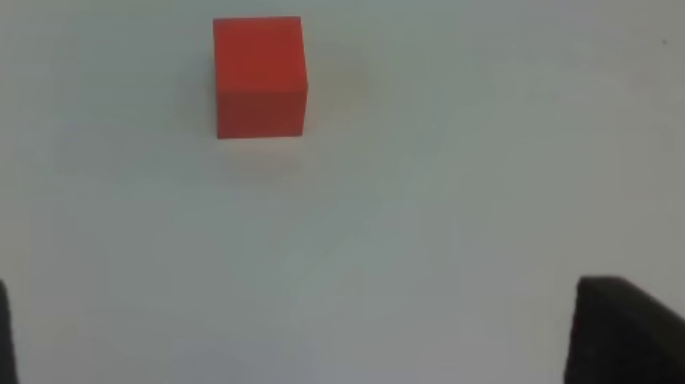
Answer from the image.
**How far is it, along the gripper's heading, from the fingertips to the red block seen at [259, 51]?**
0.260 m

